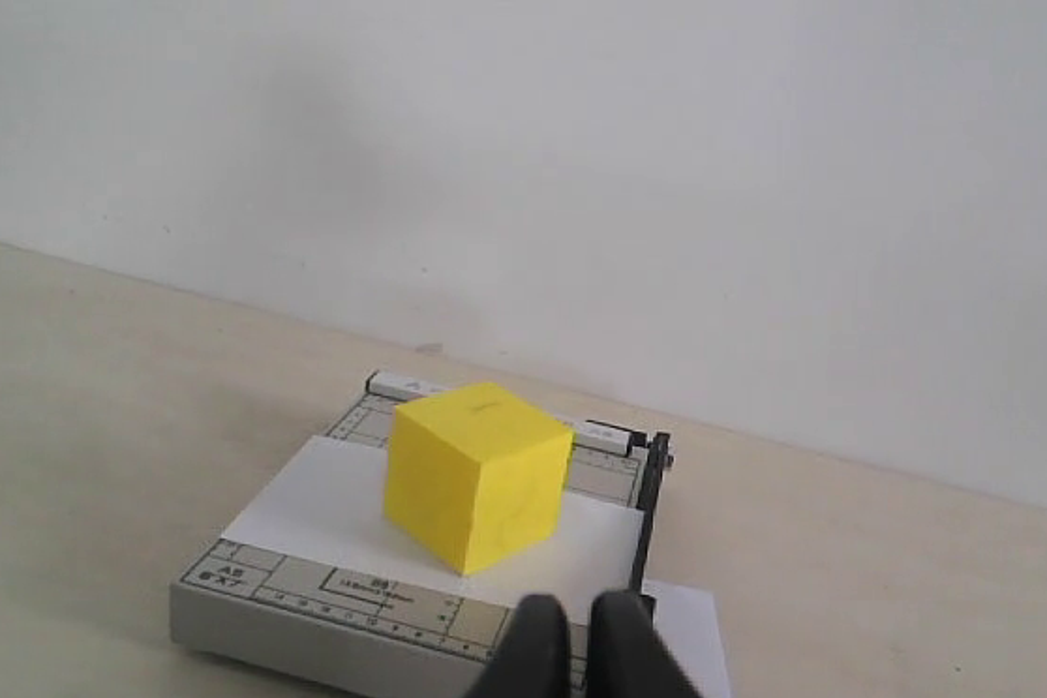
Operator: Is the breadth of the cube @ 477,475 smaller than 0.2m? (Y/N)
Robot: Y
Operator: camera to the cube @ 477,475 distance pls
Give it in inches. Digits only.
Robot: 15.6
